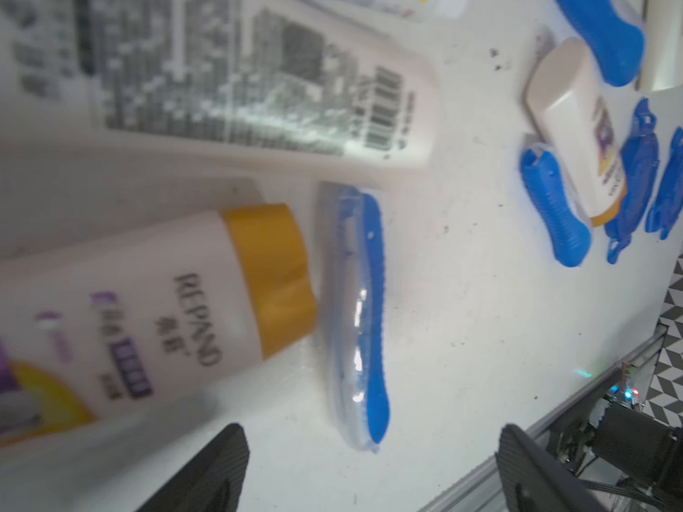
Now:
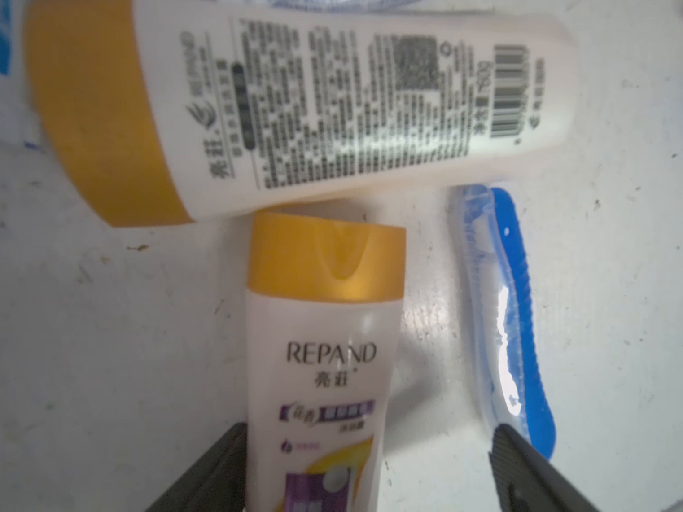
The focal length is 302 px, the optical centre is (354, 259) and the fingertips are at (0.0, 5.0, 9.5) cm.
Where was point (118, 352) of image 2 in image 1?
out of view
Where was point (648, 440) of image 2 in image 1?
[458, 424]
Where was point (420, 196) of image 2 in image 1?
[297, 184]
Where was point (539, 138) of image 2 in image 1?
[404, 159]
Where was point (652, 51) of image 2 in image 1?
[496, 122]
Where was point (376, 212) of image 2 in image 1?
[253, 191]
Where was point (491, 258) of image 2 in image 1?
[355, 257]
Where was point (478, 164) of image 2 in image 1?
[351, 167]
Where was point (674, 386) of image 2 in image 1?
[480, 382]
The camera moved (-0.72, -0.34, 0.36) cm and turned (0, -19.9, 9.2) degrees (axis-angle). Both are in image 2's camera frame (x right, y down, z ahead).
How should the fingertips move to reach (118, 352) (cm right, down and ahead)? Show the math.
Match in image 1: out of view, so can't triangulate
Depth ≈ 8.3 cm
Right of the camera ≈ -6.5 cm
Down from the camera ≈ 2.4 cm
From the fingertips = (right, down, depth) - fingertips = (-6.5, 2.4, 8.3) - (0.0, 5.0, 9.5) = (-6.5, -2.6, -1.2) cm
Would the fingertips close on that exact spot? no
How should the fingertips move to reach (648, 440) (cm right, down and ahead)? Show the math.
Match in image 1: (458, 424)
Lens distortion: small, but non-square pixels can throw off triangulation
Depth ≈ 15.3 cm
Right of the camera ≈ 14.9 cm
Down from the camera ≈ 8.6 cm
From the fingertips = (right, down, depth) - fingertips = (14.9, 8.6, 15.3) - (0.0, 5.0, 9.5) = (14.9, 3.6, 5.8) cm
Would the fingertips close on that exact spot? no
